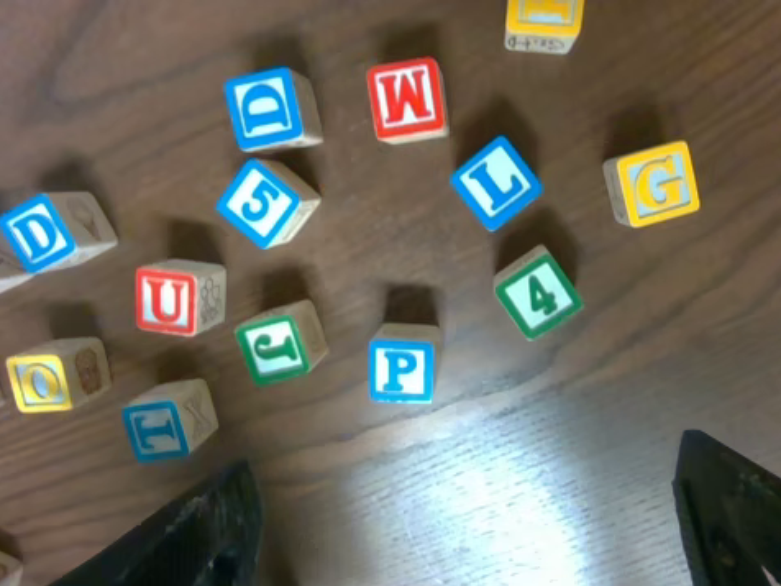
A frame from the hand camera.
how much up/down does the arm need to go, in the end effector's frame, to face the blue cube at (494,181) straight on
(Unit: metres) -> Up by 0.020m.
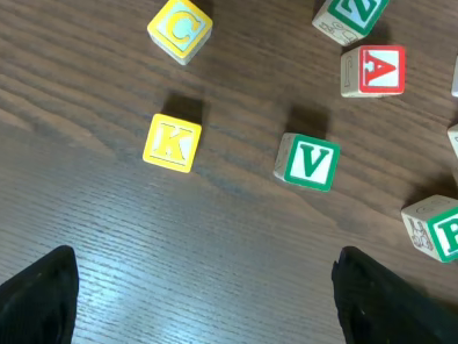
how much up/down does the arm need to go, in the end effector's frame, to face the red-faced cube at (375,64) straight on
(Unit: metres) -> Up by 0.010m.
